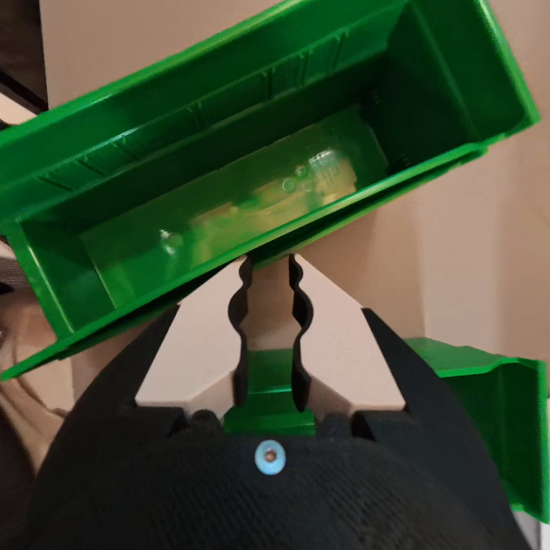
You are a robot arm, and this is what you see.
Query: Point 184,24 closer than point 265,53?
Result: no
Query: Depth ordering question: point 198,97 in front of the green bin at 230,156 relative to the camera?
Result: yes
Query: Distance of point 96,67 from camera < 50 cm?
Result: yes
